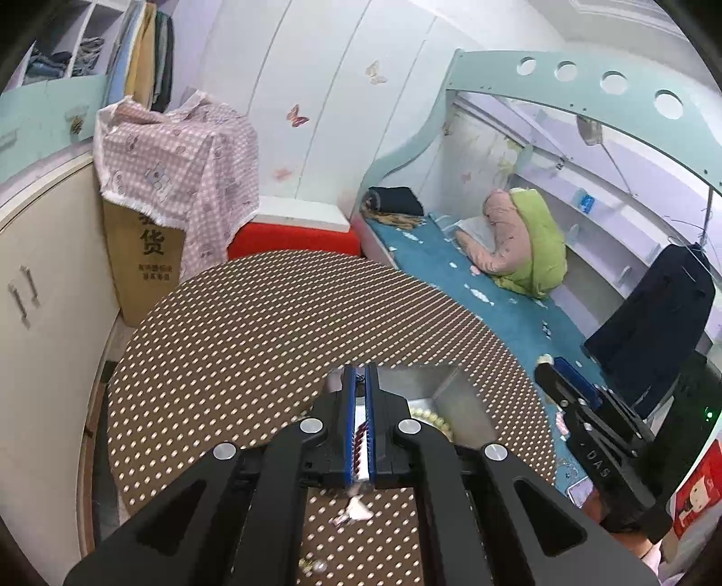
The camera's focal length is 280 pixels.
Input: What's the depth to point x=246, y=228, in cm?
Output: Around 123.6 cm.
Input: What's the depth to point x=172, y=111, in cm?
Output: Around 83.7 cm.
Input: What's the depth to point x=546, y=319, in cm?
Output: Around 132.7 cm.
Input: What's the depth to point x=295, y=74, in cm?
Output: Around 108.8 cm.
Input: What's the depth to point x=451, y=344, in cm?
Output: Around 41.4 cm.
Input: What's the depth to point x=216, y=95, in cm?
Output: Around 101.2 cm.
